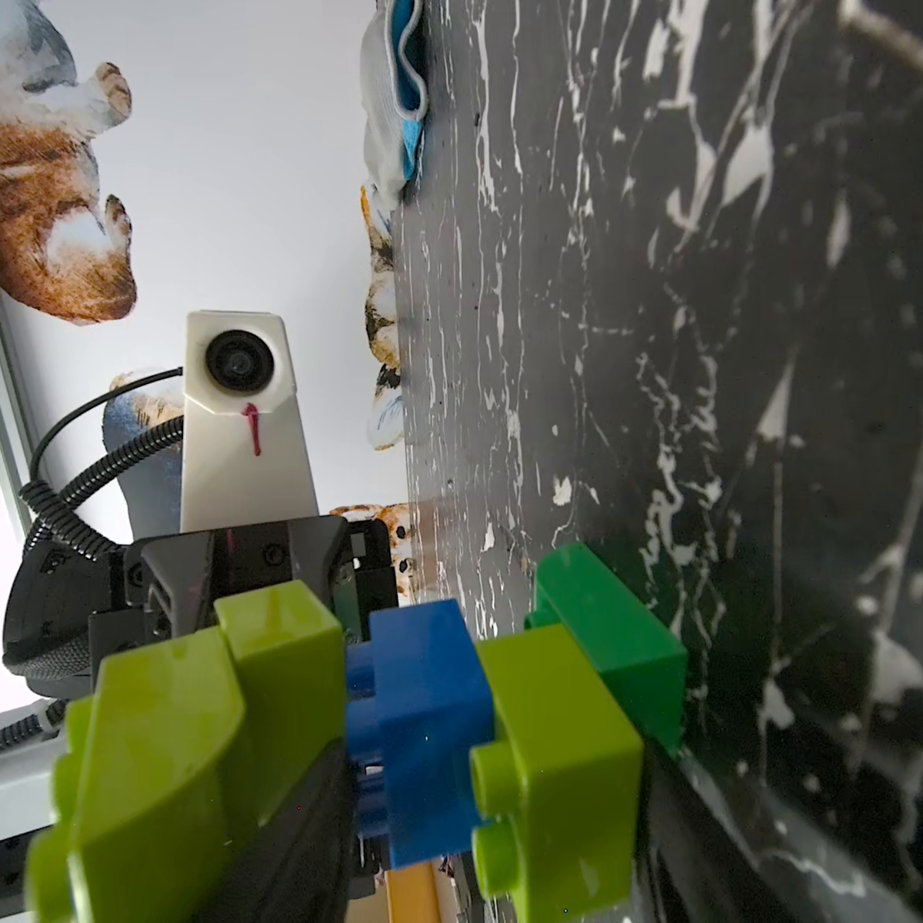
<question>Relative to the gripper, how far over to the left or right is the blue brick at (413, 674)?</question>
<answer>left by 0.6 inches</answer>
<question>In the wrist image, what vertical offset does the blue brick at (413, 674) have from the end effector's pointing axis?</question>
<answer>up by 0.8 inches</answer>
